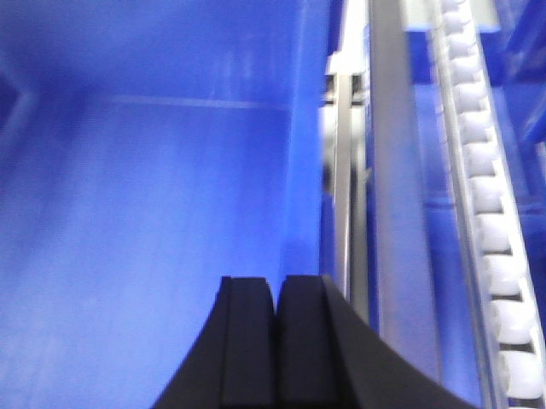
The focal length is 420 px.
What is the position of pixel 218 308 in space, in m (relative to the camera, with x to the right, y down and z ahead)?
(-0.012, 0.028, 0.100)

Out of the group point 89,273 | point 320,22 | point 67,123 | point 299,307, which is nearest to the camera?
point 299,307

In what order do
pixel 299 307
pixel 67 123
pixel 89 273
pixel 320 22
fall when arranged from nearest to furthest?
pixel 299 307
pixel 320 22
pixel 89 273
pixel 67 123

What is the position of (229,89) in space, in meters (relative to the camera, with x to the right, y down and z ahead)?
(-0.038, -0.100, 0.402)

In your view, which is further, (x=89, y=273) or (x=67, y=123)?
(x=67, y=123)

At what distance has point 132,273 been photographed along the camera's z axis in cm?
33.1

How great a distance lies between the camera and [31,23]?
1.162 feet

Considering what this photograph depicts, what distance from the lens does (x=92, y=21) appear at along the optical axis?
34.9 cm

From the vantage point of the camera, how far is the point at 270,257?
1.088 ft

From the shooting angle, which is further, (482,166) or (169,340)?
(482,166)

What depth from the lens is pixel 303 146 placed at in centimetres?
22.4

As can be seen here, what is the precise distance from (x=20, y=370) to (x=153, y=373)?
0.095 meters

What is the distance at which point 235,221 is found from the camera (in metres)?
0.352

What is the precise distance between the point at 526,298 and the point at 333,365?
0.285 metres

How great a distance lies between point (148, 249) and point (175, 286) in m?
0.041

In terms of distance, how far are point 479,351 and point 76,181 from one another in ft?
1.173

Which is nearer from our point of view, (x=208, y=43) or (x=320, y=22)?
(x=320, y=22)

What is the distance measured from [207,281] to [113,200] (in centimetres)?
11.6

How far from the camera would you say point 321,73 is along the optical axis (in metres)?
0.249

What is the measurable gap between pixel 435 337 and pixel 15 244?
0.328m

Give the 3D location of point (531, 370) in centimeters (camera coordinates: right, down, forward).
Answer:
(17.6, 11.8, 27.9)

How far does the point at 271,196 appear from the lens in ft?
1.192

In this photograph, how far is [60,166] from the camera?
0.387 metres
